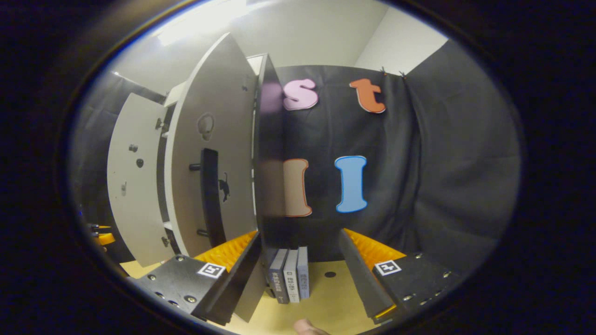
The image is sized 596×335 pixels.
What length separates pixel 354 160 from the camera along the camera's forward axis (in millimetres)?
681

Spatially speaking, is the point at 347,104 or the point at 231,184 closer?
the point at 231,184

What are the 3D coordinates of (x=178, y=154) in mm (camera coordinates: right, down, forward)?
(-142, -23, 132)

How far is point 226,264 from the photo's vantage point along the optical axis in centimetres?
7.5

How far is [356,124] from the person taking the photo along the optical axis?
0.68 m

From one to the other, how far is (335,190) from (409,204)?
44.3cm

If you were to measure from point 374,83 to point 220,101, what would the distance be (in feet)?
2.90

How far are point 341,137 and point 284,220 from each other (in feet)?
1.70

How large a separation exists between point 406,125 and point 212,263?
0.92 metres

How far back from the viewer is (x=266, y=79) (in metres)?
0.42

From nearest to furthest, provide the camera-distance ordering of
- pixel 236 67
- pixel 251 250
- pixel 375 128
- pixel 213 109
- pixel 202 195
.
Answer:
pixel 251 250, pixel 202 195, pixel 213 109, pixel 236 67, pixel 375 128

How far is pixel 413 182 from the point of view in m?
0.63

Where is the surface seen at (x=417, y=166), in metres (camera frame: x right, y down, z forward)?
(0.646, -0.027, 0.628)

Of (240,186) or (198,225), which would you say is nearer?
(198,225)

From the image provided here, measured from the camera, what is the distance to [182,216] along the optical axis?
0.421ft

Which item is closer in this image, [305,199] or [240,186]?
[240,186]

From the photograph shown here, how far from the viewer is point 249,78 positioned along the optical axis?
0.33 meters

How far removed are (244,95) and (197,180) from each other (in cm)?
27.9

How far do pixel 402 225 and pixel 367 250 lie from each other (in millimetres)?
811

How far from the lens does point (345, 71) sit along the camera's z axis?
27.56 inches

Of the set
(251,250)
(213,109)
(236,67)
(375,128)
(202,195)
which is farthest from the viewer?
(375,128)

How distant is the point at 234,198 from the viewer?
27.0 cm

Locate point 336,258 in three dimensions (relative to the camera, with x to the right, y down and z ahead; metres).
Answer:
(0.217, 0.573, 0.701)
